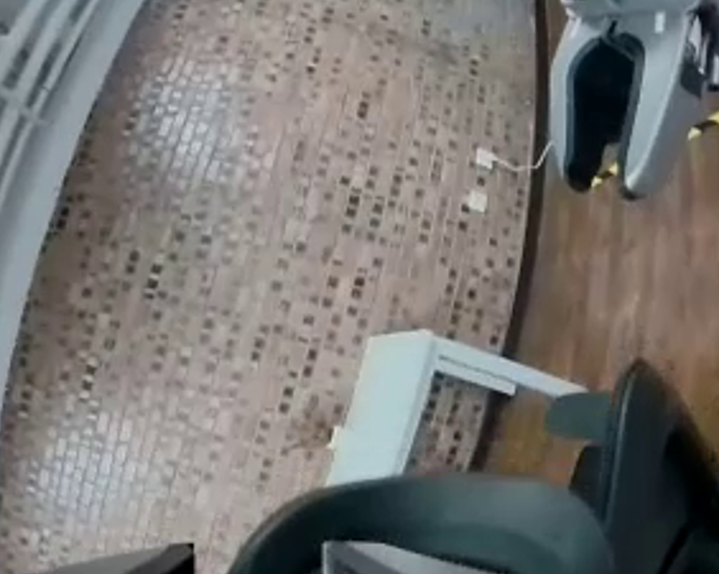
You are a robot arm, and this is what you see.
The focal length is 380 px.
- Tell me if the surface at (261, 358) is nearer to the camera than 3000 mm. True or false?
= true
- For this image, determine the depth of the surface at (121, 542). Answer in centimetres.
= 130.2
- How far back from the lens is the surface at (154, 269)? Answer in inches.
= 61.4
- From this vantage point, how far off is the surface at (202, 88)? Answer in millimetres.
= 1749
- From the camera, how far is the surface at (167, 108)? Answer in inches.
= 66.5
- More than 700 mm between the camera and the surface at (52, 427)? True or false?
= true
